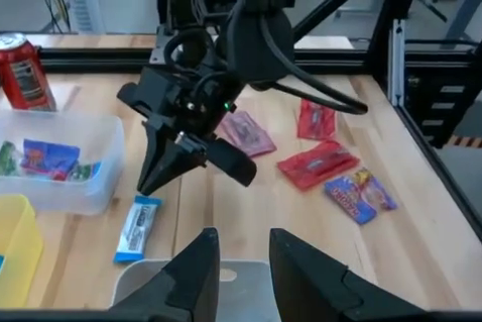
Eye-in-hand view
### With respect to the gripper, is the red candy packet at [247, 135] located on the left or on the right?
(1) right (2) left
(1) right

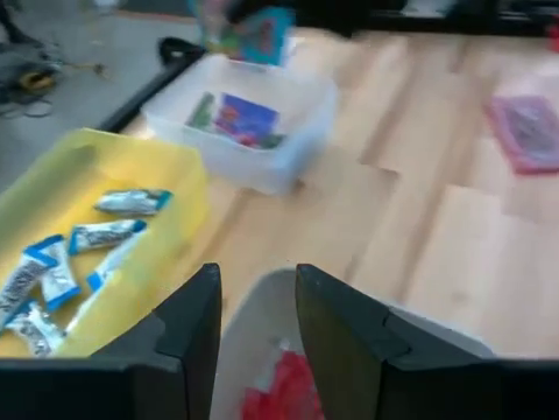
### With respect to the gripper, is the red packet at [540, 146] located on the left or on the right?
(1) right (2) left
(1) right

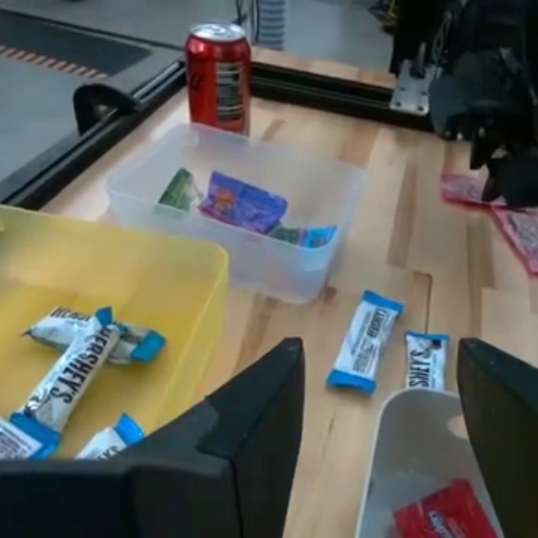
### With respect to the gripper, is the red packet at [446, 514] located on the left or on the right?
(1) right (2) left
(1) right

